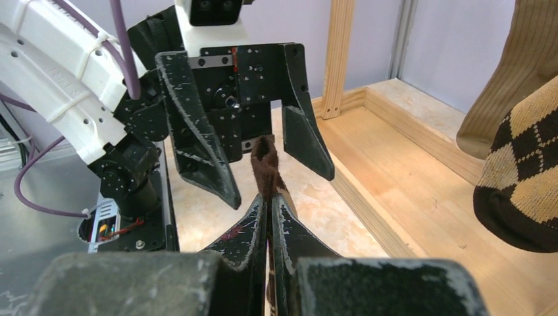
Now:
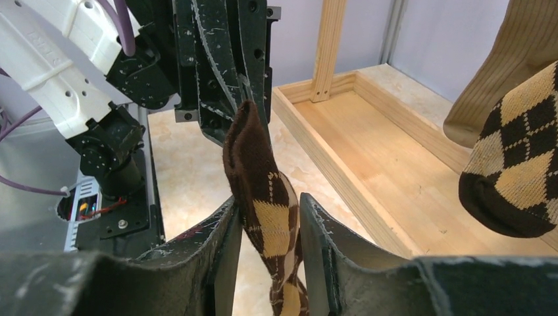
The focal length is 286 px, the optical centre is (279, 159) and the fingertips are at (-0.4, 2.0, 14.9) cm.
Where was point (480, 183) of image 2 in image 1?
[495, 196]
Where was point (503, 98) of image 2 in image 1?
[511, 110]
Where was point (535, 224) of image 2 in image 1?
[555, 238]
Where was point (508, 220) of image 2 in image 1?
[528, 235]
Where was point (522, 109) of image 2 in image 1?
[532, 121]
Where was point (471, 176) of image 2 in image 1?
[485, 190]
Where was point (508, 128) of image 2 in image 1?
[519, 140]
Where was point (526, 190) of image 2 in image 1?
[542, 203]
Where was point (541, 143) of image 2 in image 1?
[554, 154]
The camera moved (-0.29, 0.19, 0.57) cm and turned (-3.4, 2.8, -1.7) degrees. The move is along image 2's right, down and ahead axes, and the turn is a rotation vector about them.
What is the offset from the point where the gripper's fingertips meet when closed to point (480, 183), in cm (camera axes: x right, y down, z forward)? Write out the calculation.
Same point in image 1: (495, 196)
Lens distortion: small
Without the rotation = (495, 196) rotated by (3.4, -2.8, 1.7) degrees = (472, 184)
Shift in x = 472 - 480 = -8 px, too small to triangulate
Estimated depth: about 23.3 cm
Right of the camera: about 16.7 cm
Down from the camera: about 1.9 cm
From the fingertips = (right, down, depth) - fingertips = (16.7, 1.9, 23.3) - (-0.4, 2.0, 14.9) = (17.1, -0.1, 8.4) cm
Would closing now pinch that exact spot? no
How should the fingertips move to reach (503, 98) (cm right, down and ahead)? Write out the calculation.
Same point in image 1: (511, 110)
Lens distortion: small
Without the rotation = (511, 110) rotated by (3.4, -2.8, 1.7) degrees = (493, 101)
Shift in x = 493 - 503 = -10 px
Pixels from centre = 493 - 279 = 214 px
Depth = (focal length * move right - pixels from centre * move ahead) / shift = (286 * (-0.29) - 214 * 0.57) / (-10) = (-82.94 - 121.98) / (-10) = -204.92 / (-10) = 20.5 cm
Right of the camera: about 16.3 cm
Down from the camera: about -4.5 cm
From the fingertips = (right, down, depth) - fingertips = (16.3, -4.5, 20.5) - (-0.4, 2.0, 14.9) = (16.7, -6.5, 5.6) cm
Would closing now pinch that exact spot? no
